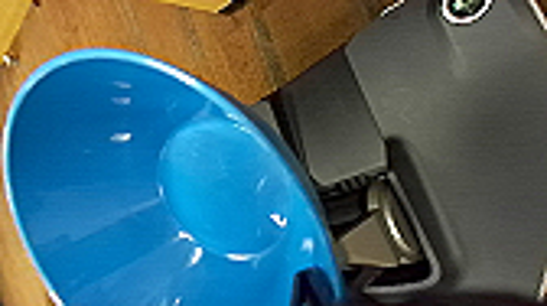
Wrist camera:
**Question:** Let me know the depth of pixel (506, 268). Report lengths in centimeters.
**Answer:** About 38.7cm

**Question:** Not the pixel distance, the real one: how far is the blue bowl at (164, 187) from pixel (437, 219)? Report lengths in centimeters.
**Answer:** About 38.8cm

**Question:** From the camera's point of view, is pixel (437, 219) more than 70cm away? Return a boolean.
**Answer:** False

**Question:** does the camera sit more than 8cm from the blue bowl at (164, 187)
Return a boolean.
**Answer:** True

